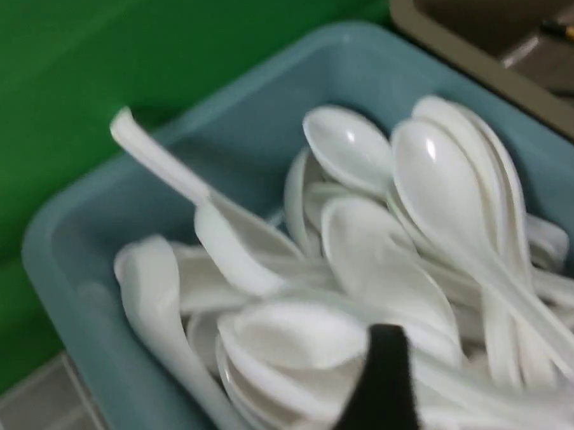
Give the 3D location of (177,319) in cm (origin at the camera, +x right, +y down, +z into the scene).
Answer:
(-5.5, 5.2, 29.0)

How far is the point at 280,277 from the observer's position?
256 millimetres

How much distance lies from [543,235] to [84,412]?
0.892 ft

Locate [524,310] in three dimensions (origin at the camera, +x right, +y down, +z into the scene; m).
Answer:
(0.099, 0.040, 0.235)

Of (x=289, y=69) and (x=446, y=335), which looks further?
(x=289, y=69)

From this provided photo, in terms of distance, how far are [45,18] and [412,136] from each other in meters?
0.173

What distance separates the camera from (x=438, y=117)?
0.278 metres

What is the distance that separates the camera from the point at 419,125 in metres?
0.277

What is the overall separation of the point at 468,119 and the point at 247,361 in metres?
0.153

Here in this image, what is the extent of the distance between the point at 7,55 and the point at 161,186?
3.85 inches

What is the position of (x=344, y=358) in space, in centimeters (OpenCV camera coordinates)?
(2.4, 6.0, 23.8)

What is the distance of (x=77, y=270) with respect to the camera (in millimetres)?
291

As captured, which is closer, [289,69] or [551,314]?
[551,314]

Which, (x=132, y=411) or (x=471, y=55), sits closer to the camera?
(x=132, y=411)

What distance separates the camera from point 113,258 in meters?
0.318

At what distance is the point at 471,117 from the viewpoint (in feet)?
0.904

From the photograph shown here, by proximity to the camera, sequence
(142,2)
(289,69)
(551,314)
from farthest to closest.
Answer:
(289,69)
(142,2)
(551,314)

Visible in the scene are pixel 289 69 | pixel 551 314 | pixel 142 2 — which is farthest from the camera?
pixel 289 69

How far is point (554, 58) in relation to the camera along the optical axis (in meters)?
0.398

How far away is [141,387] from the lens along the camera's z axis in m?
0.250

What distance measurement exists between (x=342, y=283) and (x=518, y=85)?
0.139 m

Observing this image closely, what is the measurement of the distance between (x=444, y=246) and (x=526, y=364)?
0.203 ft

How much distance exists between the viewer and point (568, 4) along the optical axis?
1.384 ft
